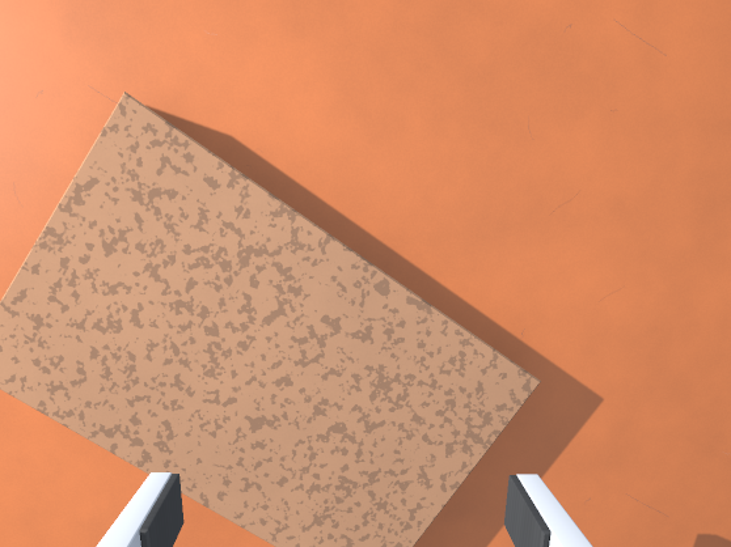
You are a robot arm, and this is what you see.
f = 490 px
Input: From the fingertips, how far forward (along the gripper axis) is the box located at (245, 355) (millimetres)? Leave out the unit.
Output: 90
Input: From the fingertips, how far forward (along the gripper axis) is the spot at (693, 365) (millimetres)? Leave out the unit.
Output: 121
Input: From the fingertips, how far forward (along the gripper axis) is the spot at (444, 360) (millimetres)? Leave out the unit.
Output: 94
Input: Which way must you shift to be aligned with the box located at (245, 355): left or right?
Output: left
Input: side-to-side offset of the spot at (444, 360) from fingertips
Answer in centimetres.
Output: 4.4 right
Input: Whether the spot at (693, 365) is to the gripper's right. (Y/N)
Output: Y
